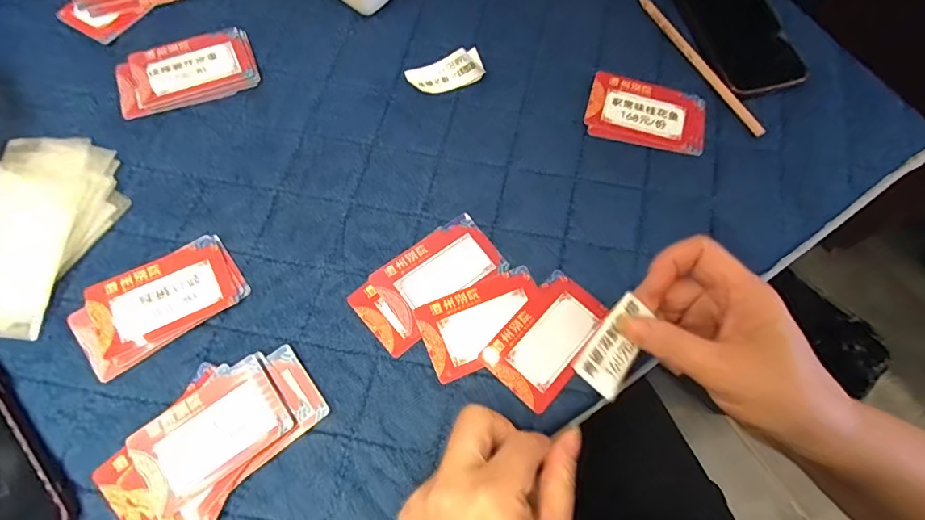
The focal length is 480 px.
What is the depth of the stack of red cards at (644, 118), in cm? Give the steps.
Edges: (587, 101), (705, 125)
True size ≈ 9.6 cm
Size in the image = √((705 - 587)² + (125 - 101)²) = 120 px
Distance = focal length × true size / size in the image = 480 × 9.6 / 120 = 38.4 cm
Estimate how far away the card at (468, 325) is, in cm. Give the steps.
Edges: (422, 339), (536, 291)
True size ≈ 8.3 cm
Size in the image = √((536 - 422)² + (339 - 291)²) = 124 px
Distance = focal length × true size / size in the image = 480 × 8.3 / 124 = 32.1 cm
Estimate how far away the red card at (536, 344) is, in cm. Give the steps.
Edges: (590, 294), (507, 387)
True size ≈ 8.3 cm
Size in the image = √((590 - 507)² + (387 - 294)²) = 125 px
Distance = focal length × true size / size in the image = 480 × 8.3 / 125 = 31.9 cm
